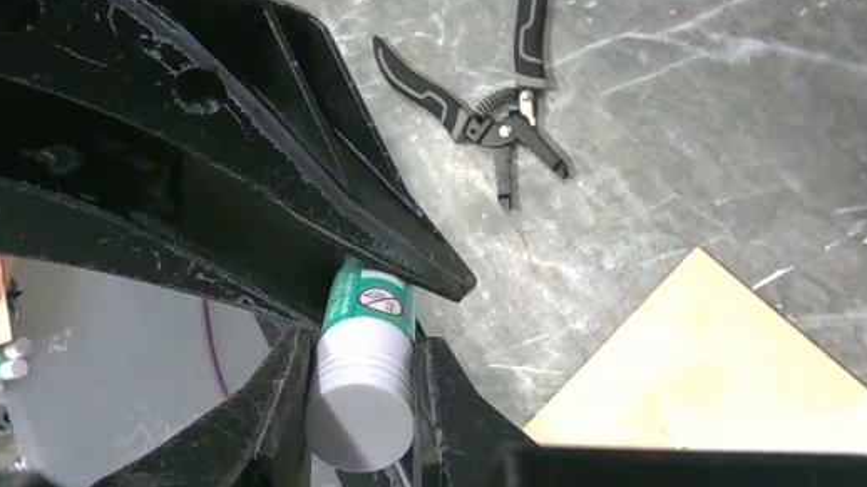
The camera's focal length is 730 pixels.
Question: I'd like to know the width of the glue stick at 360,392.
Answer: 1.7 cm

Question: If I'm looking through this camera, how far away is the glue stick at 360,392?
Answer: 12.5 cm

